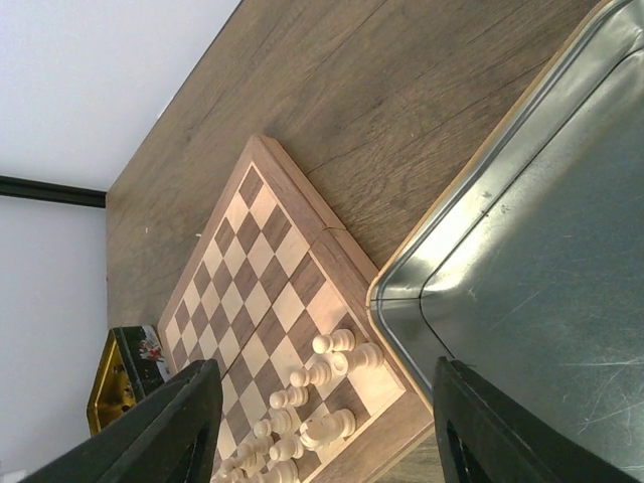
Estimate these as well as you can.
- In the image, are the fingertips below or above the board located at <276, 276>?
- The fingertips appear below the board located at <276, 276> in the image.
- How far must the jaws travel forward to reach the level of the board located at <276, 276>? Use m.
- Roughly 0.210 metres ahead of the tips.
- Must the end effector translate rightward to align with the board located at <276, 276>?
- no
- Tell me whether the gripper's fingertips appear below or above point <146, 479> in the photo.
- The gripper's fingertips appear above point <146, 479> in the photo.
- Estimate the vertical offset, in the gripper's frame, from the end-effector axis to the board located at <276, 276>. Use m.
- The gripper should go 0.092 metres down.
